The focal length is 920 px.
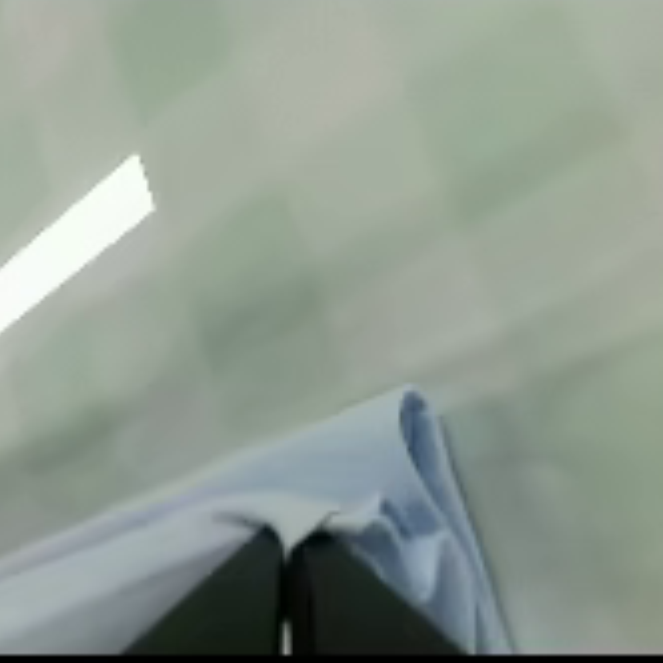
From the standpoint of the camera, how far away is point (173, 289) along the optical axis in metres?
0.256

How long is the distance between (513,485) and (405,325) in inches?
1.76

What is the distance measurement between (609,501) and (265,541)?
70 millimetres

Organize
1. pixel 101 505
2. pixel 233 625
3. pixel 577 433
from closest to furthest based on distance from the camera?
pixel 233 625, pixel 577 433, pixel 101 505

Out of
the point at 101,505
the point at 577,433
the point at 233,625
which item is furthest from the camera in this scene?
the point at 101,505

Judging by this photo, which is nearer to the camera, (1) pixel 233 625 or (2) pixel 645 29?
(1) pixel 233 625

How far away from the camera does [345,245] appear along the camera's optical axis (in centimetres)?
22.7

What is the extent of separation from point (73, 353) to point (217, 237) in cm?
6.4

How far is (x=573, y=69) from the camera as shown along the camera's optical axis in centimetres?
20.2

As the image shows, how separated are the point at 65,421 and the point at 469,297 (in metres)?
0.135

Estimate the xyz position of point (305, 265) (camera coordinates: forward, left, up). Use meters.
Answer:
(0.233, 0.007, 0.017)

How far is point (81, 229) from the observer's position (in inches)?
10.98

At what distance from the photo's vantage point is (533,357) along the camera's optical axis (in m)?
0.200

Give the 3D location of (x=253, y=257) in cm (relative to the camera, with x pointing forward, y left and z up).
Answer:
(24.2, 2.1, 2.0)

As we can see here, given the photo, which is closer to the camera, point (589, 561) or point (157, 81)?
point (589, 561)

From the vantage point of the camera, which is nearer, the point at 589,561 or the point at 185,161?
the point at 589,561

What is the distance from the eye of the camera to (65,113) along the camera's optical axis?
11.32 inches

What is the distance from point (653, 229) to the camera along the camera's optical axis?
0.189 meters

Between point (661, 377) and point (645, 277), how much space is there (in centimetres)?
2.0

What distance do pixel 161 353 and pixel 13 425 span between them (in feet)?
0.222

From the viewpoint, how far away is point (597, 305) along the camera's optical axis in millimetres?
194

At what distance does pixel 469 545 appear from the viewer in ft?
0.659

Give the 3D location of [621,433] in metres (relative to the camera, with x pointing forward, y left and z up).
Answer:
(0.188, -0.058, -0.021)
